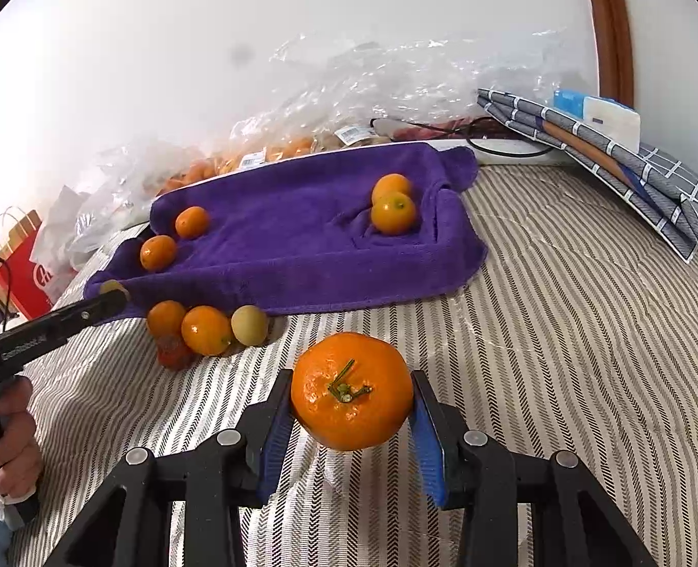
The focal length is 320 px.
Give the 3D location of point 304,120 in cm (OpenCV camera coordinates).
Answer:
(-6.9, -25.5, 44.3)

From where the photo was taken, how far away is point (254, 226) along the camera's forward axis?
308mm

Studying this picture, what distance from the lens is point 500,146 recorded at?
31.4cm

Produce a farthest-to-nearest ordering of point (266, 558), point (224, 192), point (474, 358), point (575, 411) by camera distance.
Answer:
1. point (224, 192)
2. point (474, 358)
3. point (575, 411)
4. point (266, 558)

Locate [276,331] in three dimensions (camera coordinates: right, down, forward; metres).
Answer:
(-0.047, 0.031, 0.197)

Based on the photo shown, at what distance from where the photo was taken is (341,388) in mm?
92

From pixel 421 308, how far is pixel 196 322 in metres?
0.141

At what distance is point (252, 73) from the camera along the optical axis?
0.435m

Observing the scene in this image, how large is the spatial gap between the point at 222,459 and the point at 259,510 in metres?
0.074

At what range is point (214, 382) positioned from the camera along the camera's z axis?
0.571 ft

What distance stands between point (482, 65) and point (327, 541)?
540 millimetres

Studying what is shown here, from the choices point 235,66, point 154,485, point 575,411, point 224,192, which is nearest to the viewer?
point 154,485

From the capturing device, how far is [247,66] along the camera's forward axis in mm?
427

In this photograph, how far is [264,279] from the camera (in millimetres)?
193

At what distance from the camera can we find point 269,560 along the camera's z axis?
91 millimetres

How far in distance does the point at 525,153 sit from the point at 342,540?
1.276 feet

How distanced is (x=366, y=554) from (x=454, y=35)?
1.993 feet

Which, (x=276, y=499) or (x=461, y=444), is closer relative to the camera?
(x=461, y=444)

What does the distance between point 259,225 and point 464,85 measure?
33.3 centimetres

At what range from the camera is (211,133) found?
498mm

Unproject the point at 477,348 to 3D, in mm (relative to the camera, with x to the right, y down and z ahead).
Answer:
(69, 34, 156)

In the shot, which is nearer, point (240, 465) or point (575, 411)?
point (240, 465)

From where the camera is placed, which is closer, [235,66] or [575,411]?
[575,411]
